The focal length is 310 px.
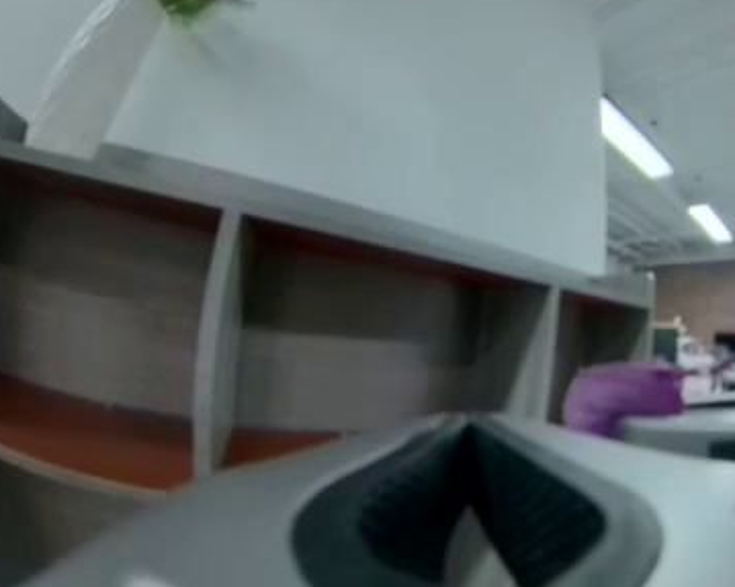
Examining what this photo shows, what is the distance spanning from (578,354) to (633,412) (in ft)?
1.431

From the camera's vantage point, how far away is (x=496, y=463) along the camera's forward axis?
89 mm

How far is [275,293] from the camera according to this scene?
1.166ft

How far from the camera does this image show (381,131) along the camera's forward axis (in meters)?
0.385

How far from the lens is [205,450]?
0.681ft

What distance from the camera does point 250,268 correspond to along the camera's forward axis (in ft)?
1.114

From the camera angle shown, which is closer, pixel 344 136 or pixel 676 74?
pixel 344 136

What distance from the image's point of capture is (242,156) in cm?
34.0

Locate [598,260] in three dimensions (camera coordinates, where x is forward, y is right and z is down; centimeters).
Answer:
(52.0, 47.7, -6.3)

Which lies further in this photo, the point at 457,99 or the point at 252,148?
the point at 457,99

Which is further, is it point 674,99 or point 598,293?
point 674,99

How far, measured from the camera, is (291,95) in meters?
0.352

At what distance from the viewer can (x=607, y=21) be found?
0.961 m

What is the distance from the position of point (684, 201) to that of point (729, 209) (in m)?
0.842

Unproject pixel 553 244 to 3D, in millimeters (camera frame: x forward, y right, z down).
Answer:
(476, 329, -86)

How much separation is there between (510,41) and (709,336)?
18.786 feet

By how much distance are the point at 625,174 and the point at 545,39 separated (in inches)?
116.84
